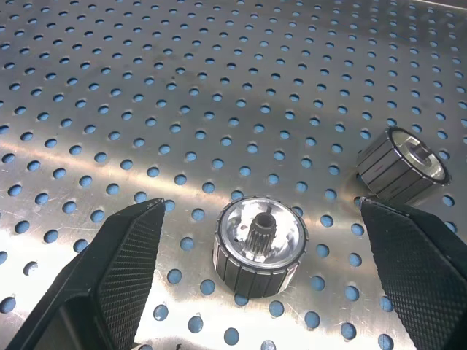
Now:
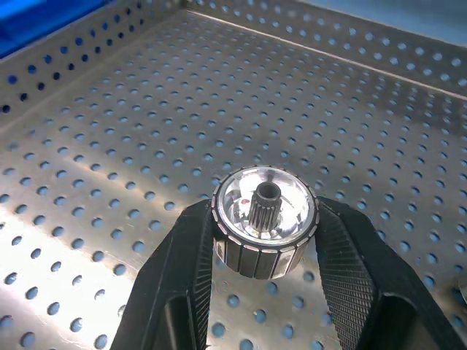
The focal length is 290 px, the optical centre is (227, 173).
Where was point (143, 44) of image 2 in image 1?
out of view
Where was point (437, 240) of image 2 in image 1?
[342, 132]
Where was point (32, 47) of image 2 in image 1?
out of view
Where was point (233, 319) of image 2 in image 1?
hidden
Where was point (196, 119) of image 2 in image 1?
[80, 50]
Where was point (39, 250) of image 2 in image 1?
out of view
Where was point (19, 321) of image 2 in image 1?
out of view
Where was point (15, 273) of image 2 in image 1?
out of view
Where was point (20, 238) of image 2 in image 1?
out of view
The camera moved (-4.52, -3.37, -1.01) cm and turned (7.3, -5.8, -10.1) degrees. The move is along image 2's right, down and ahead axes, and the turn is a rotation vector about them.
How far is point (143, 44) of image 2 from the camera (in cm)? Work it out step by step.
In image 1: out of view, so can't triangulate
Depth ≈ 30.2 cm
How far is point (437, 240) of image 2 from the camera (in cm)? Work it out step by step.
In image 1: (342, 132)
Lens distortion: small
With the camera's turn undone = (342, 132) rotated by (-7.3, 5.8, 10.1) degrees = (379, 192)
Disparity in x = 379 - 437 = -58 px
Pixels from centre = 379 - 227 = 152 px
Depth = (focal length · move right - pixels from centre · move ahead) / disparity = (290 · (-4.52) - 152 · (-1.01)) / (-58) = (-1310.8 - (-153.52)) / (-58) = -1157.28 / (-58) = 20.0 cm
